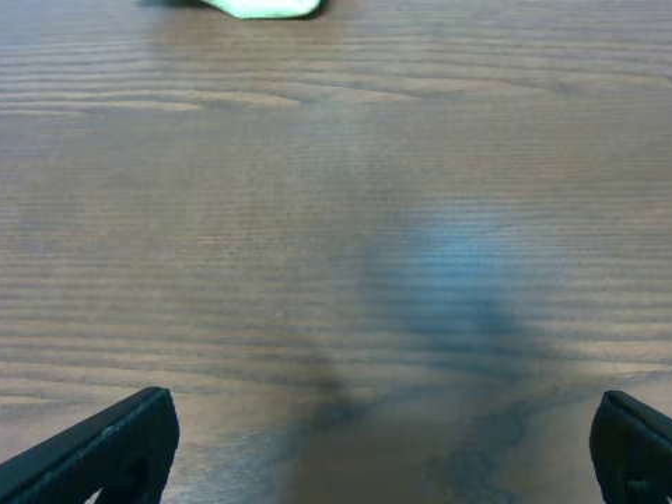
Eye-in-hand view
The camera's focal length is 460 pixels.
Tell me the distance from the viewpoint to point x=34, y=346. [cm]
Approximately 22.1 cm
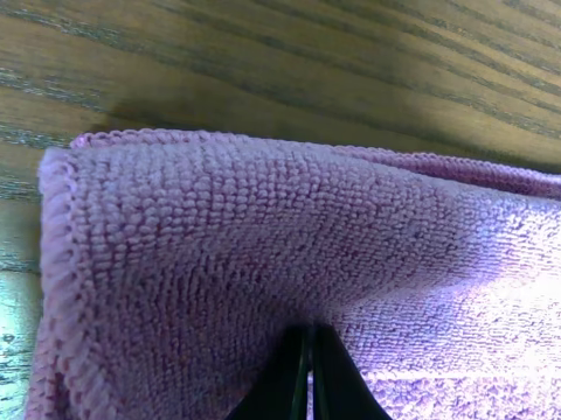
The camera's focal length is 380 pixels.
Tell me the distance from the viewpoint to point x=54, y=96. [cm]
Approximately 7.7 cm
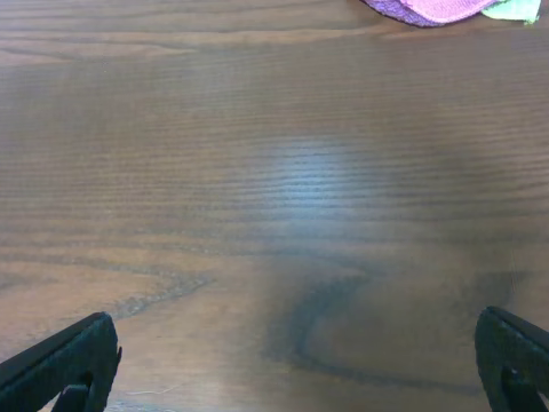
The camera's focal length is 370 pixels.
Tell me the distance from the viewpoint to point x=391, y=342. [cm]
Approximately 17.0 cm
